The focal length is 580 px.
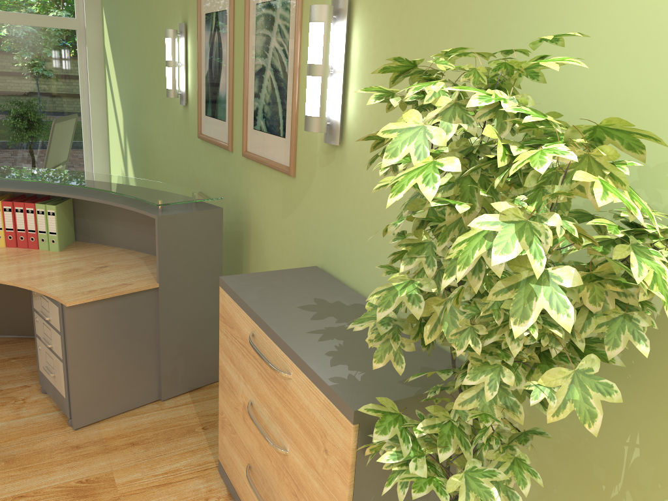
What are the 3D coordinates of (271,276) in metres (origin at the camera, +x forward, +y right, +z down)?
(2.48, -0.27, 0.11)

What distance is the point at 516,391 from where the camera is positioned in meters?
1.34

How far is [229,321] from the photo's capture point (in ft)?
7.80

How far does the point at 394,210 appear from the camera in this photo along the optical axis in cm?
211

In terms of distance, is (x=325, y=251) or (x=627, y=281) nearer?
(x=627, y=281)

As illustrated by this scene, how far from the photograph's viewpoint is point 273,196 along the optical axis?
122 inches

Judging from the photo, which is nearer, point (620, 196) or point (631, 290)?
point (620, 196)

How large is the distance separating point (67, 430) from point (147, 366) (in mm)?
490

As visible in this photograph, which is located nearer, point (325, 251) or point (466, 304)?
point (466, 304)

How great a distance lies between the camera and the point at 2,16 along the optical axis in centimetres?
714

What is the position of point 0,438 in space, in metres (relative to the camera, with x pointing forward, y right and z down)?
(2.86, -1.65, 0.93)

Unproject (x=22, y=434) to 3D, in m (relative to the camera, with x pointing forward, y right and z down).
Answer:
(2.90, -1.56, 0.92)

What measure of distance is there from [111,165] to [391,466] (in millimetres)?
7360

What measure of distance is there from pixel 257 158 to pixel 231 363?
1241 millimetres

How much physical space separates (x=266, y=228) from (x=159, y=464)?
1307mm

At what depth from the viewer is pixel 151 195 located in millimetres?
3133

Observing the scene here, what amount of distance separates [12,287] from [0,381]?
701 millimetres

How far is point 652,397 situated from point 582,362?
409 millimetres

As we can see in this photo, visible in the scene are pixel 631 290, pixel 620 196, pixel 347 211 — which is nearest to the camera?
pixel 620 196

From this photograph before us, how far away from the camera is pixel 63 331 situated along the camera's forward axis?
9.27 ft

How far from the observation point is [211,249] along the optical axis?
3.23 meters

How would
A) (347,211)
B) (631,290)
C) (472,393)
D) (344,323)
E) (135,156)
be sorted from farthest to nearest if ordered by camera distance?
(135,156), (347,211), (344,323), (472,393), (631,290)

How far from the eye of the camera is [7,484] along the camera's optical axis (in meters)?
2.55
